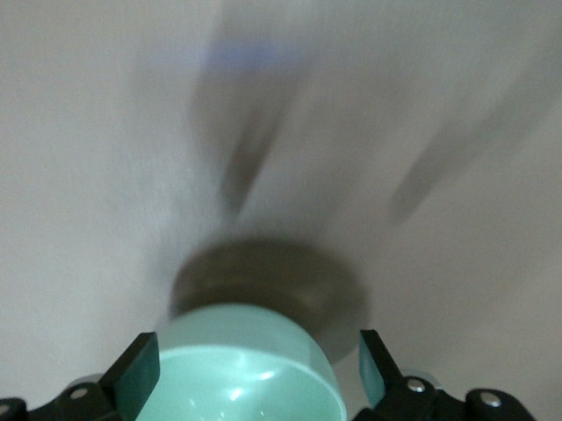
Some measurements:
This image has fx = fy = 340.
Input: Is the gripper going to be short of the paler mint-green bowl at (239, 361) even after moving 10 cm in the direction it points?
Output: No
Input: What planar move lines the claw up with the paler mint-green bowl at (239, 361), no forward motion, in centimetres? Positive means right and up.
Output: -1.9, -5.1
